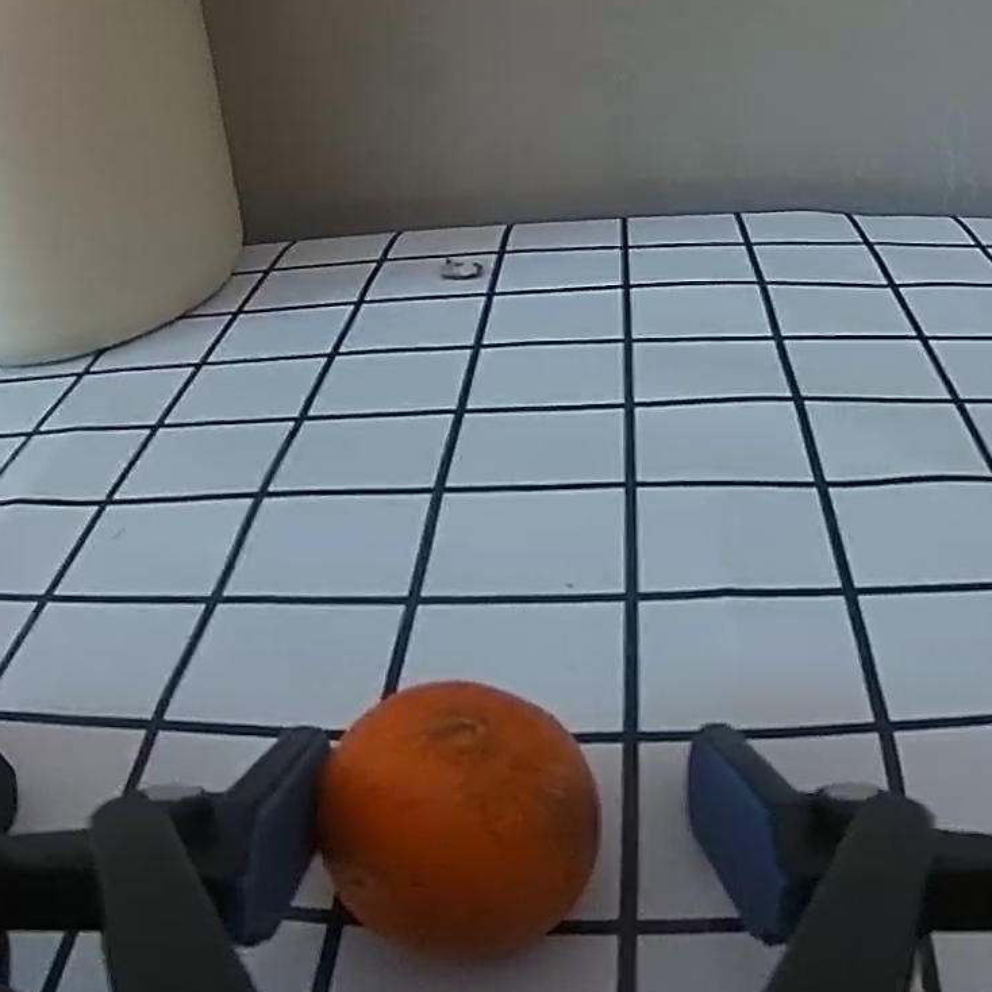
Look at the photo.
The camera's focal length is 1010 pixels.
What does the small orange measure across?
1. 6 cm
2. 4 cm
2
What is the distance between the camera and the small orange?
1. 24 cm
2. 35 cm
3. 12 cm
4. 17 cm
3
